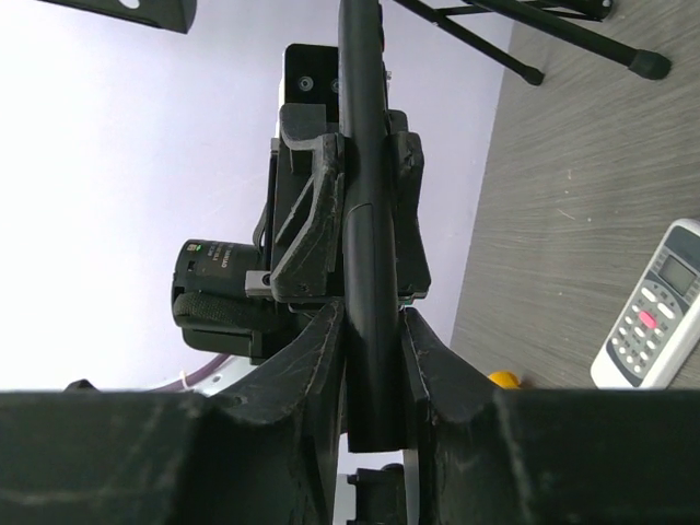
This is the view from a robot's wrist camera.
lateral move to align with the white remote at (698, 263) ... Right: 18.9 centimetres
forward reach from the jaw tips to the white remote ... 9.5 centimetres
